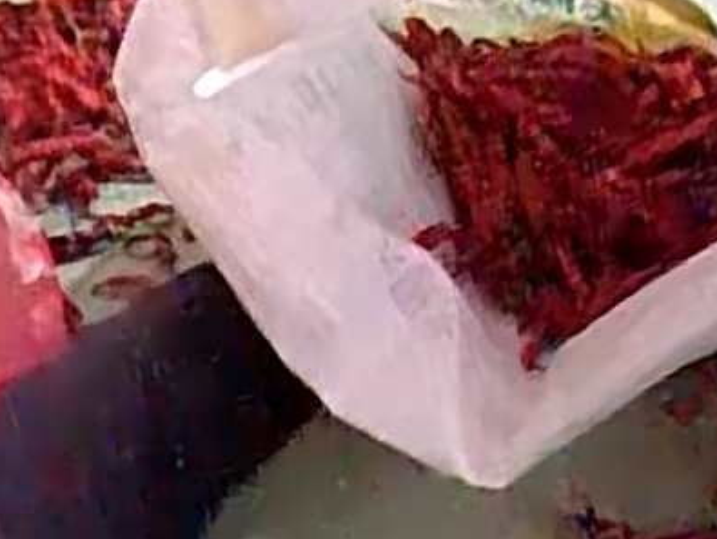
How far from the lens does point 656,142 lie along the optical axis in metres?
0.84

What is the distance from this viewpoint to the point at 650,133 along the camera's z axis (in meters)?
0.85

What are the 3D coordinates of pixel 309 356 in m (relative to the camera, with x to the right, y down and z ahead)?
(-0.026, 0.047, 0.731)

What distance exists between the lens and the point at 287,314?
73.0 cm

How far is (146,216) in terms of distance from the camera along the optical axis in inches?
38.14

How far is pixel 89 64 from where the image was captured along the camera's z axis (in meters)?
1.10

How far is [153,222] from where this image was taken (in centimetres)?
96.3

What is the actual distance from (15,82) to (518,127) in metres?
0.44

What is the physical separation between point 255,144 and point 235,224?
0.04 metres

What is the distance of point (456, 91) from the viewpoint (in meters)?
0.90

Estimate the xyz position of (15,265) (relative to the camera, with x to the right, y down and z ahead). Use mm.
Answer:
(-172, -2, 691)

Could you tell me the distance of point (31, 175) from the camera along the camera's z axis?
40.49 inches

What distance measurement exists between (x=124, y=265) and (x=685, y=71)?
1.329 feet

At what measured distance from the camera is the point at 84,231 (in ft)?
3.21

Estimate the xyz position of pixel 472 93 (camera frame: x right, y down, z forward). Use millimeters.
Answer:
(77, -117, 897)
